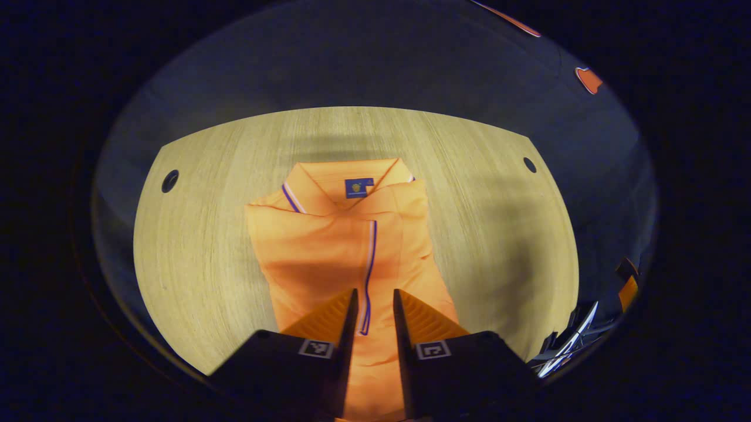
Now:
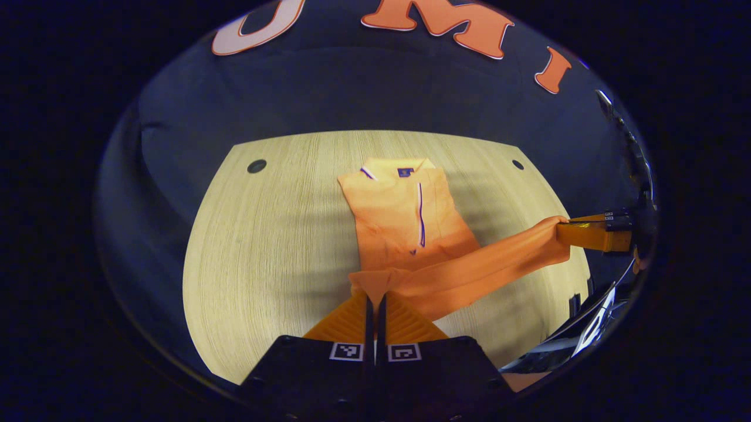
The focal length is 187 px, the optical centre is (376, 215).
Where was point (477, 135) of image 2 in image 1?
[482, 119]
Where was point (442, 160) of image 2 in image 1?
[425, 155]
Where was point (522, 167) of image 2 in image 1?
[534, 169]
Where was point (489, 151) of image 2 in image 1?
[495, 143]
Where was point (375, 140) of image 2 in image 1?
[320, 124]
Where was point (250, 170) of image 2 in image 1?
[164, 187]
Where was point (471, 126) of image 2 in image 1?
[476, 105]
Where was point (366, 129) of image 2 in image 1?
[308, 107]
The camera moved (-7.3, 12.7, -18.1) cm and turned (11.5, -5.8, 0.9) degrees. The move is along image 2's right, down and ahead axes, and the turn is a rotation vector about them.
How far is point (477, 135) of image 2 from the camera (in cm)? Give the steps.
In image 1: (482, 119)
Lens distortion: too large to triangulate
Depth ≈ 54.7 cm
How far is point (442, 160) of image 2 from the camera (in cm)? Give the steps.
In image 1: (425, 155)
Lens distortion: too large to triangulate
Depth ≈ 49.3 cm
